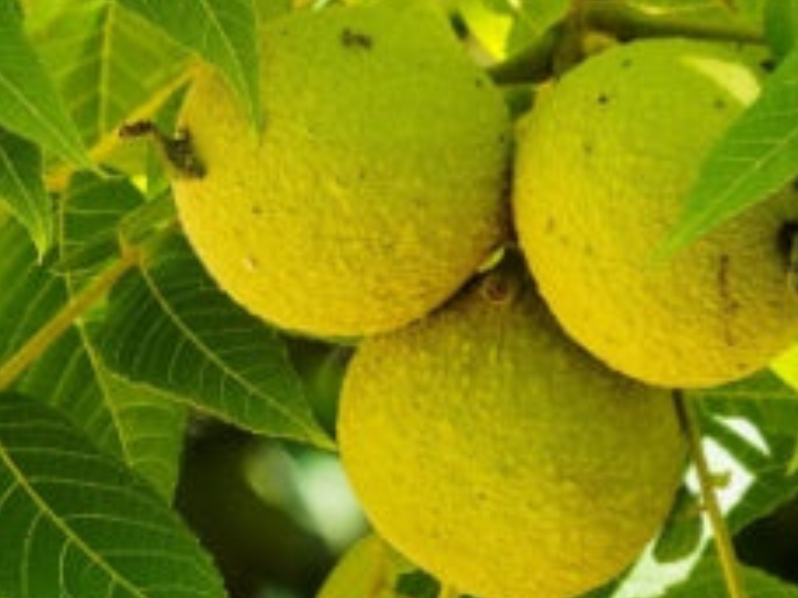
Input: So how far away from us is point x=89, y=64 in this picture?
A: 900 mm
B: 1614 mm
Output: A
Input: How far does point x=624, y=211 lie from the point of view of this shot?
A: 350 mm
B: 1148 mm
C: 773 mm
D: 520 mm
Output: C
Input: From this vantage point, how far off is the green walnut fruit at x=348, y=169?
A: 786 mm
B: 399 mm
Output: A
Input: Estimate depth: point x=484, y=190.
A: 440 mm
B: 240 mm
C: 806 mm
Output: C
